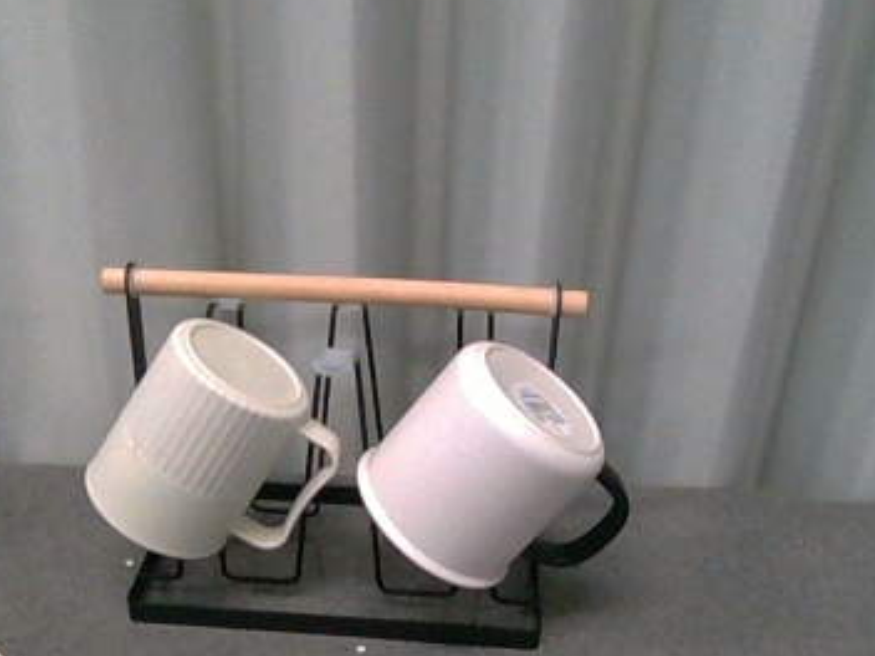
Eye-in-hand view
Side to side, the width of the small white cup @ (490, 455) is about 0.114 m.
